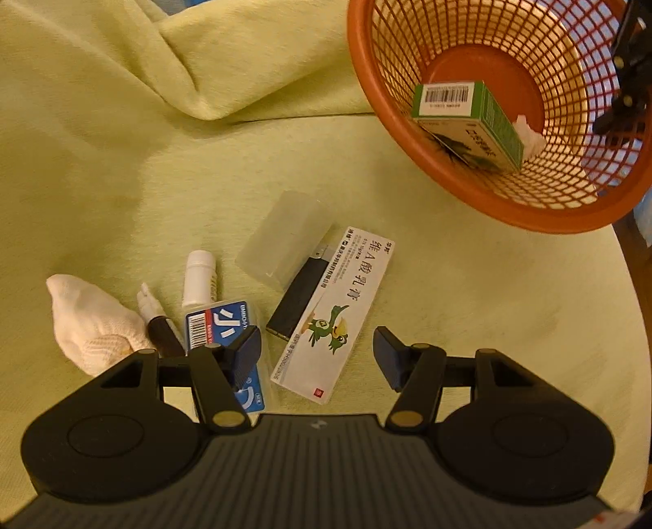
> the depth at the point at 141,101?
Roughly 18.7 cm.
> Between the point at 350,245 and the point at 478,327, what's the distance?
Close to 12.3 cm.
> So how far away from us is the point at 253,221 in this picture?
22.6 cm or so.
> what is distance of the point at 478,327 to the camera
That's 18.1 cm.
> What's the distance to the point at 170,312 from the camera position?
Looks like 19.1 cm.
> how far is the point at 141,101 from the point at 170,312 in real life
roughly 21.6 cm
